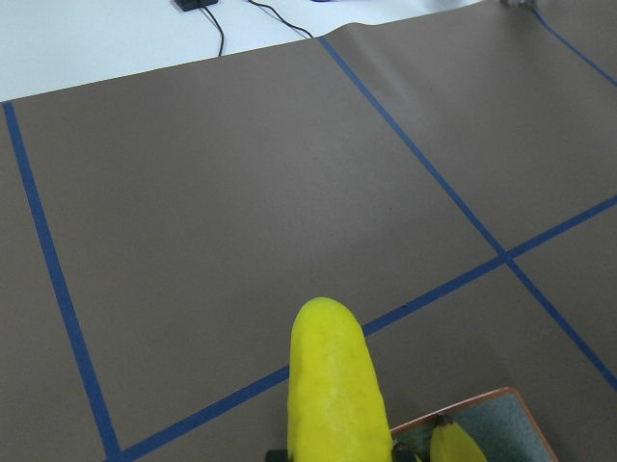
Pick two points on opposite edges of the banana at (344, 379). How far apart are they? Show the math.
True span ≈ 3.4 cm
Edge pixels: (289, 379), (376, 379)
Span in pixels = 376 - 289 = 87 px
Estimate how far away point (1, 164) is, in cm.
44.9
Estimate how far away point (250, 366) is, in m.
0.377
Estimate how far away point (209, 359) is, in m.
0.375
